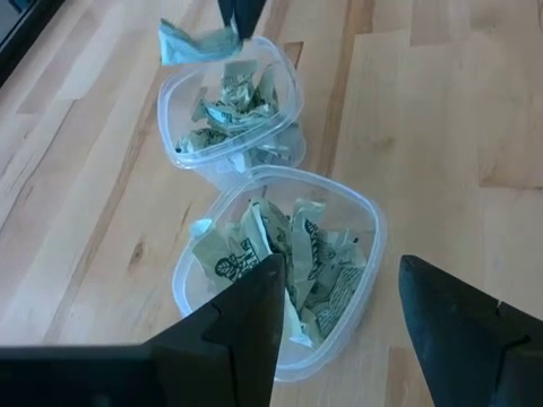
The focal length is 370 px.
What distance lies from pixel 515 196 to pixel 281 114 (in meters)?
0.136

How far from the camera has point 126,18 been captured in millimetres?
432

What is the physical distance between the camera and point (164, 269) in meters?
0.245

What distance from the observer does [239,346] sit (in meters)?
0.063

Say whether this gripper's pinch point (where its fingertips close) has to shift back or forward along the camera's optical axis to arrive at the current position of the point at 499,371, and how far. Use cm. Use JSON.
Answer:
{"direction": "back", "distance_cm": 5.2}

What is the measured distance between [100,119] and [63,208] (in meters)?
0.093

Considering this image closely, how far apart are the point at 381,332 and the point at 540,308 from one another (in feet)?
0.247

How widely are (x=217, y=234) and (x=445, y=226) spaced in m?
0.122

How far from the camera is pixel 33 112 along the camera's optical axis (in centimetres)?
39.7

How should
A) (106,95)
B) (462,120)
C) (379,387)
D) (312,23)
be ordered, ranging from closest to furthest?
(379,387) → (462,120) → (312,23) → (106,95)

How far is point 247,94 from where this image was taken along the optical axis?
20.9 cm

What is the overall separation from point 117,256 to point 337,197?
15.8 centimetres

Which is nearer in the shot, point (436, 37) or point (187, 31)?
point (436, 37)

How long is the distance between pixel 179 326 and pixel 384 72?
0.818 ft

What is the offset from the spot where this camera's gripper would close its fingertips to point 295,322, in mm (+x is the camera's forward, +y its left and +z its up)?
(49, 11, -31)

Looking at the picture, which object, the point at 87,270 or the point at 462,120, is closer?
the point at 462,120

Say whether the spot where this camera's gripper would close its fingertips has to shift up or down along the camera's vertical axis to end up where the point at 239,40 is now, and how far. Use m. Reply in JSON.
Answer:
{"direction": "up", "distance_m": 0.101}

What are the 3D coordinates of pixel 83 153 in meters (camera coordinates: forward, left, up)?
(0.336, 0.162, 0.044)

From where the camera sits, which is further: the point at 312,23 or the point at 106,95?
the point at 106,95

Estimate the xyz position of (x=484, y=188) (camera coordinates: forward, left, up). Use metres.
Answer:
(0.195, -0.121, 0.009)

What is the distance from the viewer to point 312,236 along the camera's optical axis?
0.545 ft

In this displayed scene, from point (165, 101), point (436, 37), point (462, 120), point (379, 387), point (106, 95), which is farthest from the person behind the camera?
point (106, 95)

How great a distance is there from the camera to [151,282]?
0.801ft

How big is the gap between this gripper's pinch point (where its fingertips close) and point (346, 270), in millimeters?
66

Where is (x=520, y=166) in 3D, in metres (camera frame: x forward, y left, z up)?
(0.193, -0.141, 0.021)

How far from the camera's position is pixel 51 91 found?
1.336 feet

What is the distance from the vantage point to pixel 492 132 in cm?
20.9
